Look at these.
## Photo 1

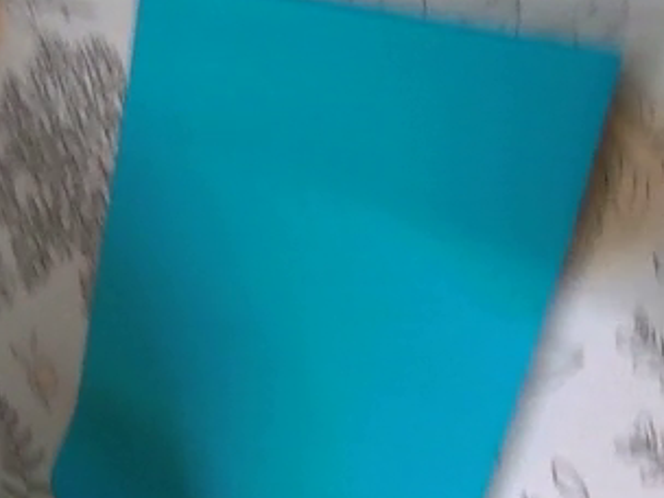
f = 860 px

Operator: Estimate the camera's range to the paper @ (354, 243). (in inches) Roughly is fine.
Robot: 6
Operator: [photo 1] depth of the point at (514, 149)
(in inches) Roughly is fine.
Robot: 5
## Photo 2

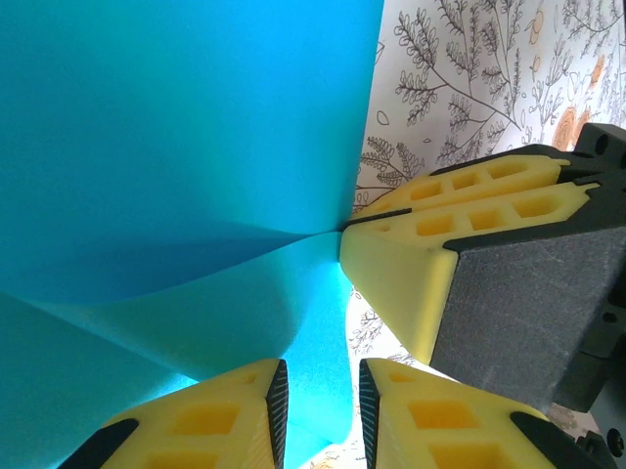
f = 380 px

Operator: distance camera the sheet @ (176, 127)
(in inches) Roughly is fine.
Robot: 3
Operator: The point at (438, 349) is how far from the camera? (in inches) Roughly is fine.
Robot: 4
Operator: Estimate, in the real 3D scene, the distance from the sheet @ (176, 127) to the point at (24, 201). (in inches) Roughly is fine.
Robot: 1
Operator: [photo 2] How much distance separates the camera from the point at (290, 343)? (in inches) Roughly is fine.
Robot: 5
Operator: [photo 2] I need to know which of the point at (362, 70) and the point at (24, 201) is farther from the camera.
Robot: point at (362, 70)
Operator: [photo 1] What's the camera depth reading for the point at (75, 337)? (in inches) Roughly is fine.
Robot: 7
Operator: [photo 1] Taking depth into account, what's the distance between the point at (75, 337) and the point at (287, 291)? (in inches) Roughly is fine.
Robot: 2
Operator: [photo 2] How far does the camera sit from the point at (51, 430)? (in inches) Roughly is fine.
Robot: 3
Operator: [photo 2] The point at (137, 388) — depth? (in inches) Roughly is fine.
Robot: 3
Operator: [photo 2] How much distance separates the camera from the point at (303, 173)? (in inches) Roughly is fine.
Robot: 4
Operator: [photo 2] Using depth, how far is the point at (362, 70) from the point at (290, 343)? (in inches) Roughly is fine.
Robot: 3
